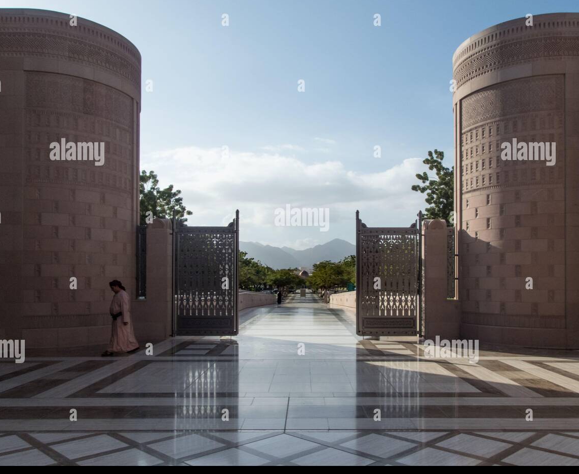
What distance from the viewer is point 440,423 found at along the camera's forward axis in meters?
5.01

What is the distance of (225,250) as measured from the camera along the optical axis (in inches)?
473

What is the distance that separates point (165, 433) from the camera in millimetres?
4765

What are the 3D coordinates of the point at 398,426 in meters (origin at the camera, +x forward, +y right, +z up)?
(4.91, 1.03, -1.78)

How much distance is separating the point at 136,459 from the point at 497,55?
33.5ft

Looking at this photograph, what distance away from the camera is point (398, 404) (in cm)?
580

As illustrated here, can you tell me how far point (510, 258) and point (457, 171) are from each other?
2.41 m

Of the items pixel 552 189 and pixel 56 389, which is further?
pixel 552 189

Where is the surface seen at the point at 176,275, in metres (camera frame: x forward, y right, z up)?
(12.01, -2.56, -0.88)

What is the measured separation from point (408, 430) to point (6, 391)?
16.3 ft

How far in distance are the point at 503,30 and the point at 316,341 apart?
7.58 metres

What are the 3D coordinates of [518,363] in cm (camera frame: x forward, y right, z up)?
(855, 377, -208)

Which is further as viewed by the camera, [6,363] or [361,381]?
[6,363]

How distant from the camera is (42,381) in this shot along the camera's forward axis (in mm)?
7279

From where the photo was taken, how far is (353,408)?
5586 mm

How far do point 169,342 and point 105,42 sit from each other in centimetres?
647

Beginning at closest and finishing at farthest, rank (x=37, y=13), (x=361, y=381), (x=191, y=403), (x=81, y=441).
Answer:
(x=81, y=441) < (x=191, y=403) < (x=361, y=381) < (x=37, y=13)

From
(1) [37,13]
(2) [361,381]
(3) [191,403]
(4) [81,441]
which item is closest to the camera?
(4) [81,441]

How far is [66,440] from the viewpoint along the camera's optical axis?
15.0 feet

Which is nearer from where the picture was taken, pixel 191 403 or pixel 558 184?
pixel 191 403

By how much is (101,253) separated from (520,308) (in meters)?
8.57

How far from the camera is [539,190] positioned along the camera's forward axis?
10.3m

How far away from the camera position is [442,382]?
704 cm
